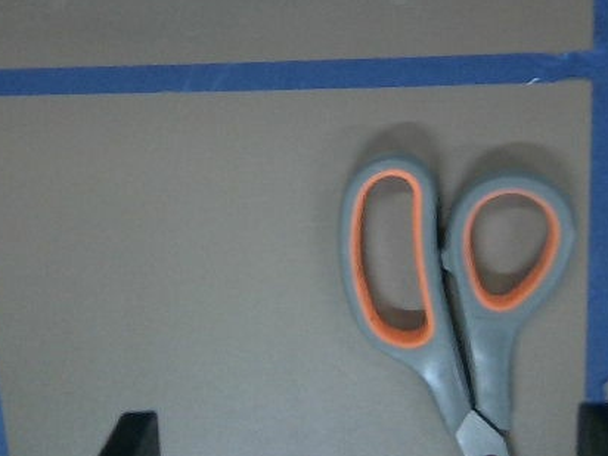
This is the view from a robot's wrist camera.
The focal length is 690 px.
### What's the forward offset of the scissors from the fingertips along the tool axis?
8.2cm.

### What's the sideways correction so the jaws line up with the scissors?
4.4cm right.

